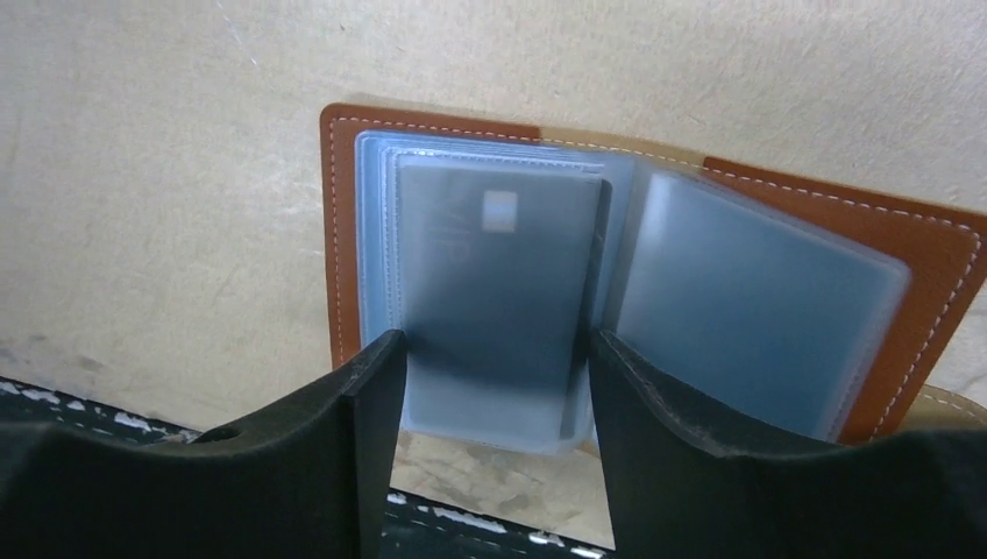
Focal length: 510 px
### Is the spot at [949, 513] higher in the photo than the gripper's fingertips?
Nope.

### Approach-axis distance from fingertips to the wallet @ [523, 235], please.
18 millimetres from the fingertips.

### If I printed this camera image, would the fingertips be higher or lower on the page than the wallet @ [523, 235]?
The fingertips are lower in the camera image.

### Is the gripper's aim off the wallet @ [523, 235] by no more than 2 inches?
Yep

